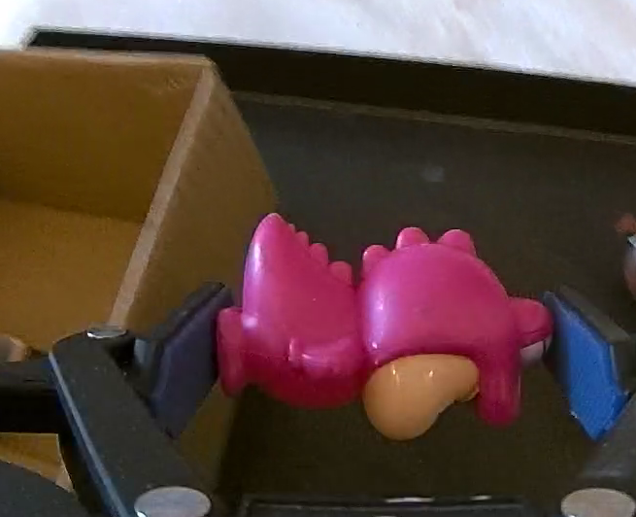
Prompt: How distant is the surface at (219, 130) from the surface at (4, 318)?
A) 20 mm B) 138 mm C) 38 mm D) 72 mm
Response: B

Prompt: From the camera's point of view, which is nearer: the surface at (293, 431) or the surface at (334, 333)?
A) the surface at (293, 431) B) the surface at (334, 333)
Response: B

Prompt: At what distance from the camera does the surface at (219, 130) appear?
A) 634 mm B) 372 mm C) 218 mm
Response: C

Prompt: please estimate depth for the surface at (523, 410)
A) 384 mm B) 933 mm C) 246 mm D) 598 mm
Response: C

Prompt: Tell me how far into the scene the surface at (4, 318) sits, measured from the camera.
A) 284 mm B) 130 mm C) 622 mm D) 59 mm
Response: A

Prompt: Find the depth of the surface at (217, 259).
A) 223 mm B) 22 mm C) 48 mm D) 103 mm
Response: A

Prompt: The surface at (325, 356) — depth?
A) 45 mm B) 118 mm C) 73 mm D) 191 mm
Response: B

